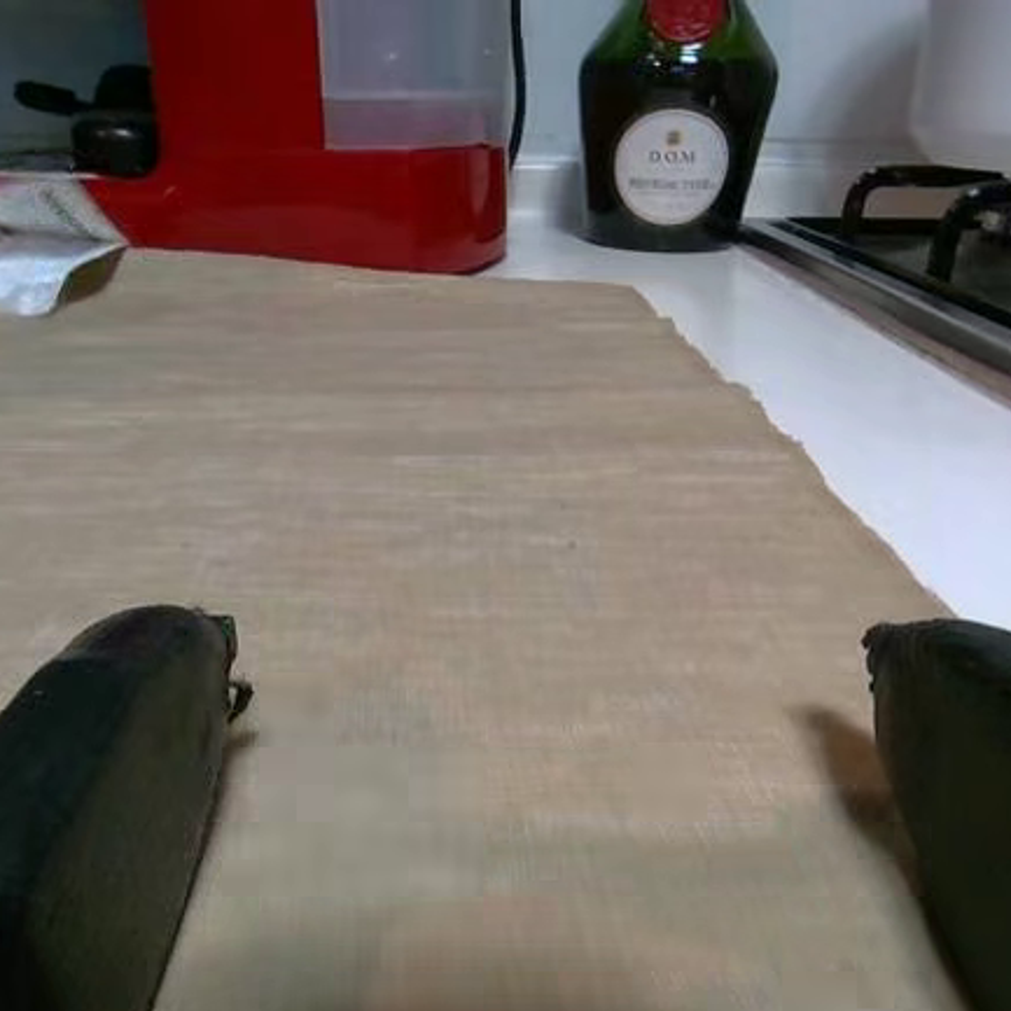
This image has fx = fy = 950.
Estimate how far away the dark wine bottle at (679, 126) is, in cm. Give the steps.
Real size ≈ 9.0 cm
Edge pixels: (582, 126), (764, 126)
Apparent size = 764 - 582 = 182 px
Distance from the camera = focal length · real size / apparent size = 950 · 9.0 / 182 = 47.0 cm
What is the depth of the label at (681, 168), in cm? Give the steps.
Real size ≈ 5.6 cm
Edge pixels: (615, 168), (729, 168)
Apparent size = 729 - 615 = 114 px
Distance from the camera = focal length · real size / apparent size = 950 · 5.6 / 114 = 46.7 cm
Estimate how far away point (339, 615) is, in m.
0.136
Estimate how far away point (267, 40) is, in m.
0.347
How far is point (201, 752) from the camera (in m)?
0.089
